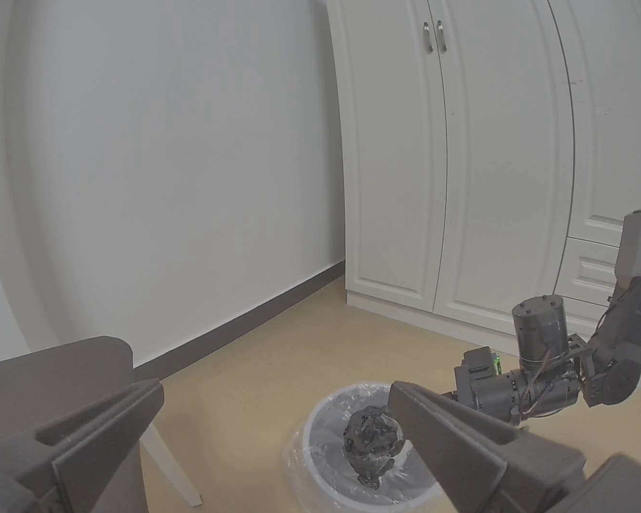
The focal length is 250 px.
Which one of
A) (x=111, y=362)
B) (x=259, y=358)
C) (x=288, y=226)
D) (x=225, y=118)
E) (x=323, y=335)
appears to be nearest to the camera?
(x=111, y=362)

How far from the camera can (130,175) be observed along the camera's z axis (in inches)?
20.63

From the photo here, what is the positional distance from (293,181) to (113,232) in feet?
2.41

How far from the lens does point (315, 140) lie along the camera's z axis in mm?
1130

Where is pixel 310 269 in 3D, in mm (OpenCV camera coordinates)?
(-50, 62, 1250)

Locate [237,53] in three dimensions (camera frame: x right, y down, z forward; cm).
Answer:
(-26.3, -73.0, 70.9)

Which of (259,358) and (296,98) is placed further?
(296,98)

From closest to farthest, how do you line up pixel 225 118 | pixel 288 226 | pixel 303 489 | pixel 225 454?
pixel 303 489, pixel 225 454, pixel 225 118, pixel 288 226

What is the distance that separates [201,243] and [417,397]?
2.589ft

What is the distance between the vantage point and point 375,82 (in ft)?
2.65

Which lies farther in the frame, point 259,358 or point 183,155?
point 259,358

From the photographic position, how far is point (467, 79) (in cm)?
64.0

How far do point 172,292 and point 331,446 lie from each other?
0.62m

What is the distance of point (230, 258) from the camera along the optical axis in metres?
0.84

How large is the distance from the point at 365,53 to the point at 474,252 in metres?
0.80

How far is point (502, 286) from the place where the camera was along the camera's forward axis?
76.0 centimetres

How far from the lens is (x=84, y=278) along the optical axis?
18.00 inches

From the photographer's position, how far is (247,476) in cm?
42.6

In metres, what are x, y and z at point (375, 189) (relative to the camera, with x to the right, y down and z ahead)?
(0.213, -0.252, 0.944)

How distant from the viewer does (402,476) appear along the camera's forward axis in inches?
13.74

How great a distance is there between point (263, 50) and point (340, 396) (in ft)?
3.75

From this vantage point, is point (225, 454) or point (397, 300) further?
point (397, 300)

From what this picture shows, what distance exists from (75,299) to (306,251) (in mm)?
953
